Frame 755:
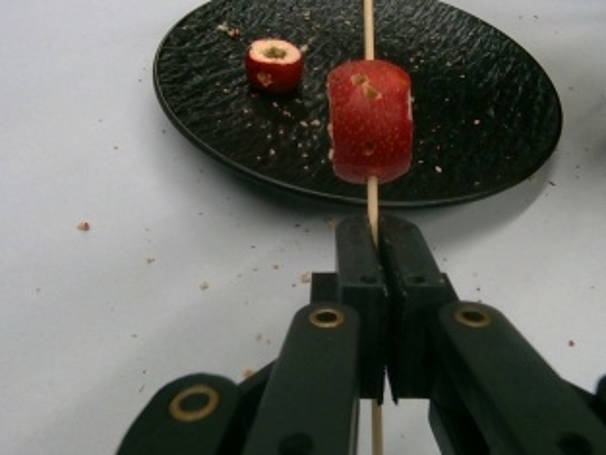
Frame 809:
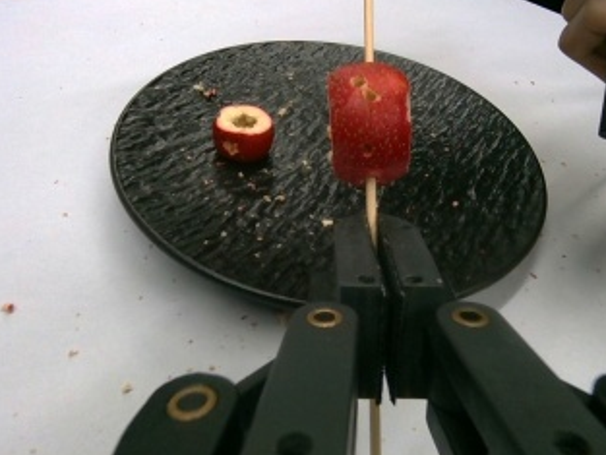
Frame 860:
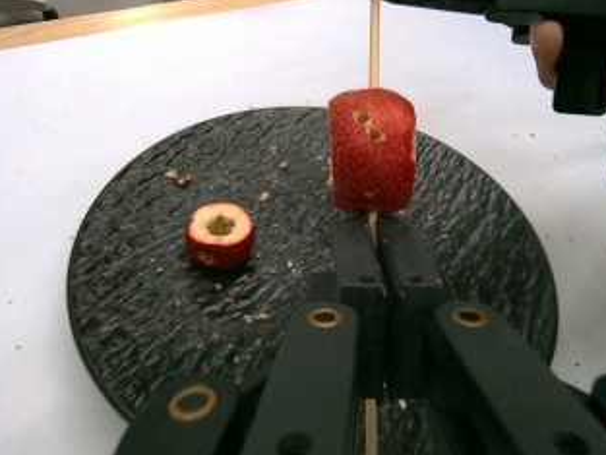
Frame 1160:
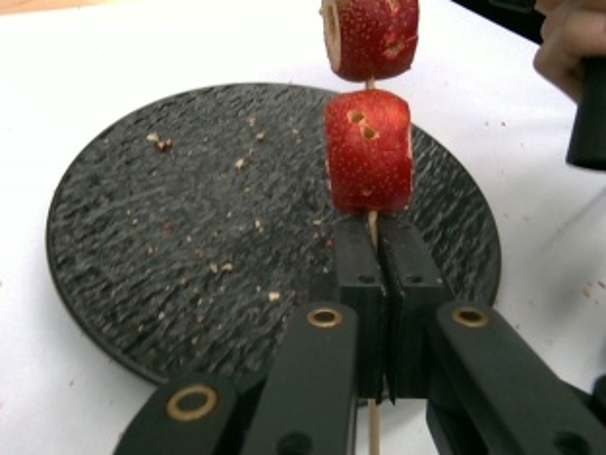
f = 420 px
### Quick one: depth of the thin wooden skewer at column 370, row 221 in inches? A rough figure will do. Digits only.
4

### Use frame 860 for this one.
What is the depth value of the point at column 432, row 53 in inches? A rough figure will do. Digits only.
15

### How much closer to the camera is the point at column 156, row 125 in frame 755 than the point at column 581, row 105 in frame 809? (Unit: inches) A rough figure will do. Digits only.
4

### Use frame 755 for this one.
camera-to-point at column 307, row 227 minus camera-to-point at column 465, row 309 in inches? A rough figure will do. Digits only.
4

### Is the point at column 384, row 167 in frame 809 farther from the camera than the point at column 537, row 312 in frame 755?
nope

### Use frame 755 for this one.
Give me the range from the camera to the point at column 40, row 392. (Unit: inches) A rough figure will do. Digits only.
5

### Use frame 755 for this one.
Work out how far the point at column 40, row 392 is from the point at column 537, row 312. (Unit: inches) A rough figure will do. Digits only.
7

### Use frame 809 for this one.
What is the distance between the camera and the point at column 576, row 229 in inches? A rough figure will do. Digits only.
8

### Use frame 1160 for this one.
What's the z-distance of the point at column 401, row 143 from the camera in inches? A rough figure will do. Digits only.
3

